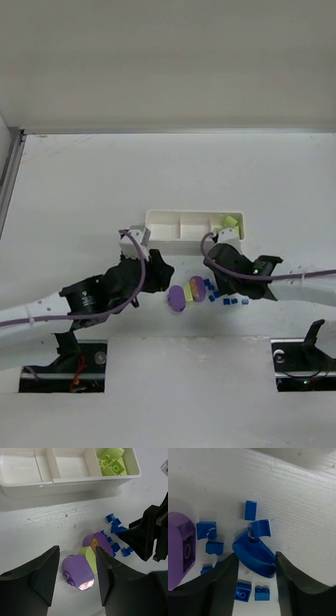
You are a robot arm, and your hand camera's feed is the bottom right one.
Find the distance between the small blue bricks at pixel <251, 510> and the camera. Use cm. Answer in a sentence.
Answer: In camera coordinates, the small blue bricks at pixel <251, 510> has a depth of 14.4 centimetres.
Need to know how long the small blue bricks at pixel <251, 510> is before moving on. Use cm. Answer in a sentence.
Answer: The length of the small blue bricks at pixel <251, 510> is about 1.7 centimetres.
